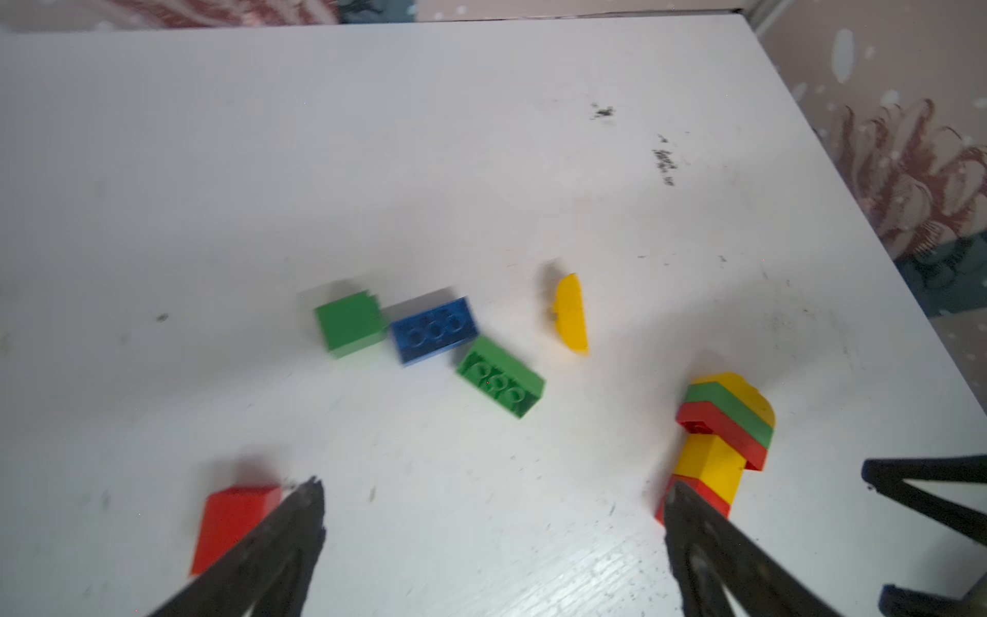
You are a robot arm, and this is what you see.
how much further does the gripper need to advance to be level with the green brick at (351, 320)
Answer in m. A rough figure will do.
0.15 meters
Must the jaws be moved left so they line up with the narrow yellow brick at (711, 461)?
no
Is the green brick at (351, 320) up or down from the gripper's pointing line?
down
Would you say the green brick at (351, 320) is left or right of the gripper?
left
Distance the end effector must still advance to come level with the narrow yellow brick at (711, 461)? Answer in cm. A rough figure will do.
13 centimeters
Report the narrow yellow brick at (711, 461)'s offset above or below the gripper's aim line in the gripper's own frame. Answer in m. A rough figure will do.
0.15 meters down
